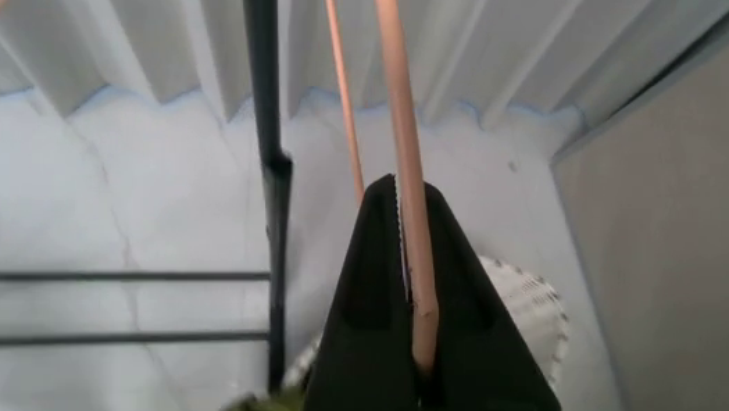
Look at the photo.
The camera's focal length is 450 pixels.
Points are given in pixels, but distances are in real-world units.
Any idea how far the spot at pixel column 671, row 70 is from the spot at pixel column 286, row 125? Approx. 41.2 inches
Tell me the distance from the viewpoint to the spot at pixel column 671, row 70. Approx. 45.8 inches
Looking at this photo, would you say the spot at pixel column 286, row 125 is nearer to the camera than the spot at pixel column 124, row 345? No
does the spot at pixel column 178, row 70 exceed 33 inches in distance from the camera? Yes
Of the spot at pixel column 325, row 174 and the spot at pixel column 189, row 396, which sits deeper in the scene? The spot at pixel column 325, row 174
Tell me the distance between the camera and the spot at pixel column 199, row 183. Approx. 46.5 inches
